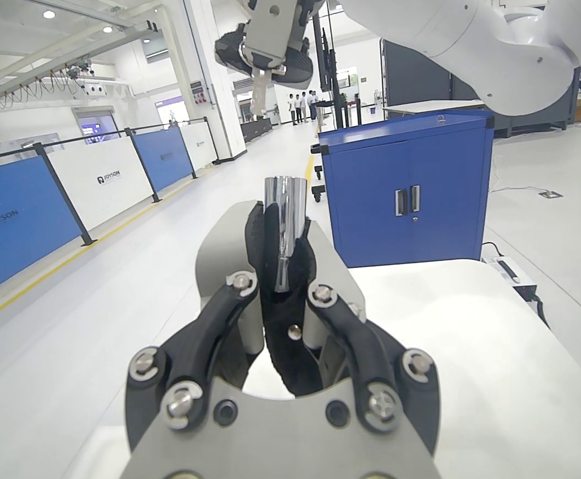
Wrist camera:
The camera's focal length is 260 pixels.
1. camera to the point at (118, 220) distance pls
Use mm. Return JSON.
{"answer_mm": 3596}
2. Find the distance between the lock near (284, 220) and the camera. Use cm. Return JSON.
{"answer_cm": 11.4}
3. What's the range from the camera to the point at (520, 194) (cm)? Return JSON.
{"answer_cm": 206.0}
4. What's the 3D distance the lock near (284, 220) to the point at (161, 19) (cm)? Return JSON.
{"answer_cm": 647.7}
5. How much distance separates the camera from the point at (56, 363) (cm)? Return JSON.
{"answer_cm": 134.2}
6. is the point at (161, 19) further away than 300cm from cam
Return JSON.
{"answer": true}
